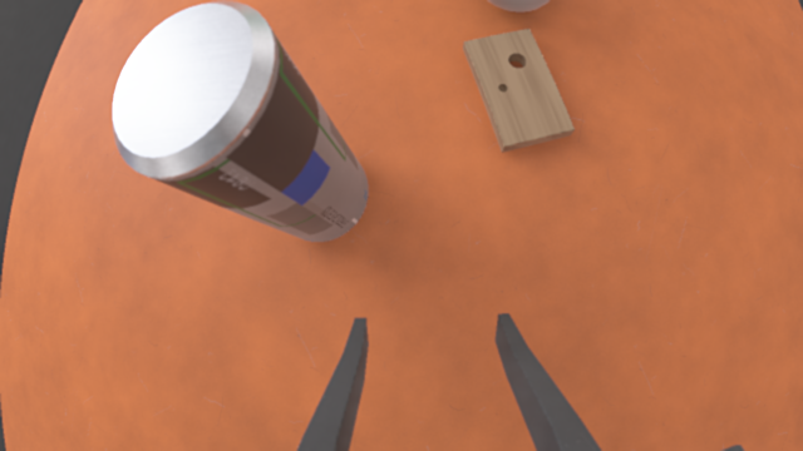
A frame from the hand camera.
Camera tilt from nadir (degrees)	11
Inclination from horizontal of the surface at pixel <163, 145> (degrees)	0
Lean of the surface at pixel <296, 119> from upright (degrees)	0
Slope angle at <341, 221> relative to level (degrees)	90
